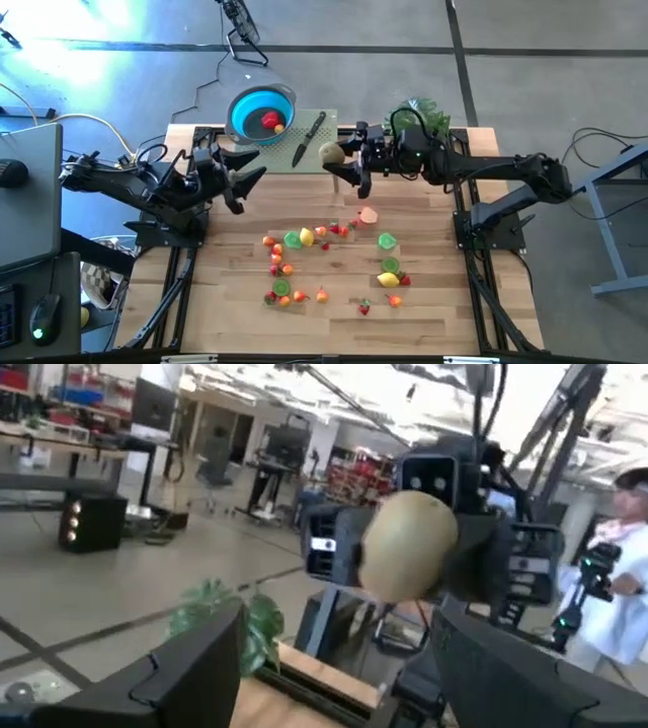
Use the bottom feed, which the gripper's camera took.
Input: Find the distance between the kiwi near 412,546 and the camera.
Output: 8.7 inches.
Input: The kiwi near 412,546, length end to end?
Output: 2.7 inches.
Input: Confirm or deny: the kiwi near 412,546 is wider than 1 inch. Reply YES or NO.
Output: YES.
